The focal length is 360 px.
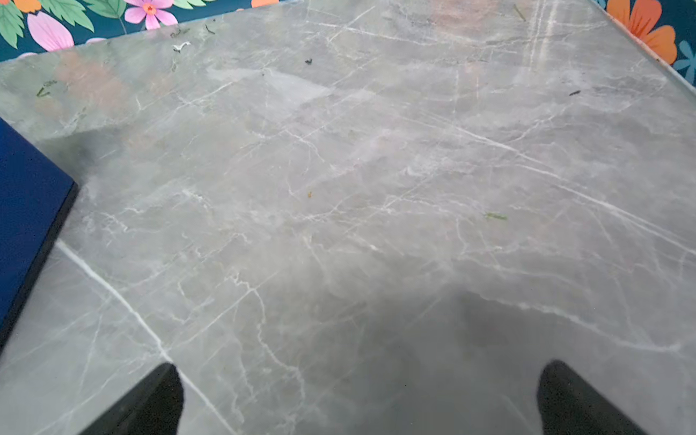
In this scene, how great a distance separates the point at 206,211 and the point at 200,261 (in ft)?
0.116

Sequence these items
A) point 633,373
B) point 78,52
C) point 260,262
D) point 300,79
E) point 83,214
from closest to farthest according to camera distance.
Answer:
1. point 633,373
2. point 260,262
3. point 83,214
4. point 300,79
5. point 78,52

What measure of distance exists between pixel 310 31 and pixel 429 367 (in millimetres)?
304

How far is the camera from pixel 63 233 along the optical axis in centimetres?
23.8

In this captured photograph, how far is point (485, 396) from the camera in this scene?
6.48 inches

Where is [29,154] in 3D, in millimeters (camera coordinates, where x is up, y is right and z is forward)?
(39, -209, 227)

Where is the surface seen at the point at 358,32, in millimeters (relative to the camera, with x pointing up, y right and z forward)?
(167, 10, 336)

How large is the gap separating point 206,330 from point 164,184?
11.4 cm

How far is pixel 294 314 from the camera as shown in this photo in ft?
0.626

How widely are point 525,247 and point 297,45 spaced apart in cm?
26.1

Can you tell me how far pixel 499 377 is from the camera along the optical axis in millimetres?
167

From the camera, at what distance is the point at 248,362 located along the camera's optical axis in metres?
0.180

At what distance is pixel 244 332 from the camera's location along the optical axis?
0.617ft

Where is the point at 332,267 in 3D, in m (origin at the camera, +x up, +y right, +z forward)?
(-0.025, -0.009, 0.202)

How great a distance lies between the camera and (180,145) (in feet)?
0.896

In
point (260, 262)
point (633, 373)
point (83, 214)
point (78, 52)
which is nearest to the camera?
point (633, 373)

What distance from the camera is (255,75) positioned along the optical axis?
0.315 meters

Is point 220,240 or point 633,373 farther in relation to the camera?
point 220,240

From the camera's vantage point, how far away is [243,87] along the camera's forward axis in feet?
1.006

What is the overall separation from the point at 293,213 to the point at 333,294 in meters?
0.057

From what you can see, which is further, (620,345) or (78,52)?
(78,52)

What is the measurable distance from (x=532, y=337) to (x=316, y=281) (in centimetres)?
10.7

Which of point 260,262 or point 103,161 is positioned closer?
point 260,262
